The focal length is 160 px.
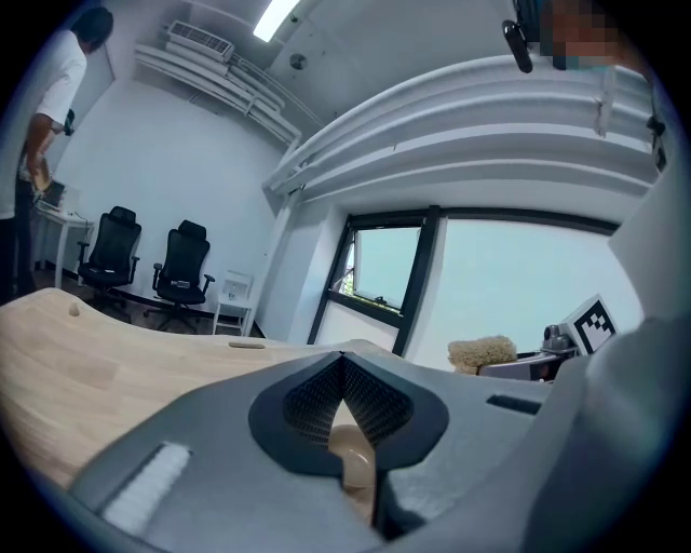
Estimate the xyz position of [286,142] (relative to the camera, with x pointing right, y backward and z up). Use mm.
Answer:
(-826, -1900, 1886)

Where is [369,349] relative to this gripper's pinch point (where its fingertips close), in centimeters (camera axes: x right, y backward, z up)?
(12.5, -68.4, -34.3)

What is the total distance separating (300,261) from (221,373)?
58.60 inches

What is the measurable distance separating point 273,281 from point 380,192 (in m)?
1.69

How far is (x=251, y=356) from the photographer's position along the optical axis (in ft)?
1.32

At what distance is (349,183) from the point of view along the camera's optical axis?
5.022ft

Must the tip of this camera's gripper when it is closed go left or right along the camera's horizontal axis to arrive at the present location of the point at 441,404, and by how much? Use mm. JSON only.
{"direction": "right", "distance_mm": 25}

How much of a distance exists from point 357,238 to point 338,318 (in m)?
0.91

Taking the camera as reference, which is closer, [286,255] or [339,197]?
[339,197]

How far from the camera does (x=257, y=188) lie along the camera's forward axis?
202.5 cm

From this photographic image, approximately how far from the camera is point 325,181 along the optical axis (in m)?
1.67

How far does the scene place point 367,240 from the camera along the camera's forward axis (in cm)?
177.5

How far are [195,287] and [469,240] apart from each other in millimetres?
2686

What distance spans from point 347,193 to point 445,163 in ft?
2.99

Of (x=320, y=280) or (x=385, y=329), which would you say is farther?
(x=320, y=280)

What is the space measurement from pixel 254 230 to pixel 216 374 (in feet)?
7.37

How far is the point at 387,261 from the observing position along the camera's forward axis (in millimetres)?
1564

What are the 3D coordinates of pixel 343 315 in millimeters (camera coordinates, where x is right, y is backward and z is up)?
(-3, -1540, -414)

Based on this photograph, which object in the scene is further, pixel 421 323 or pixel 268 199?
pixel 268 199

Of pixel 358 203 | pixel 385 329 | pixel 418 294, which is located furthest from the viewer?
pixel 358 203

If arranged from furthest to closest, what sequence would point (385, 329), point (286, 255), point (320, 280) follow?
point (286, 255)
point (320, 280)
point (385, 329)

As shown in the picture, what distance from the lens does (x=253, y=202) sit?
2.03 meters

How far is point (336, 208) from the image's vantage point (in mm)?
1672

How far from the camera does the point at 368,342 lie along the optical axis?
899 mm

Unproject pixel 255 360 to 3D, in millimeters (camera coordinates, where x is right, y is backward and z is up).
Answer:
(-250, -395, -246)

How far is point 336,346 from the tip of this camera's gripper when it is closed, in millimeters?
667

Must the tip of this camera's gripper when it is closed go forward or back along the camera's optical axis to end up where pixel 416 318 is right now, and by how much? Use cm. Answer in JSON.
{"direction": "forward", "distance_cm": 93.7}
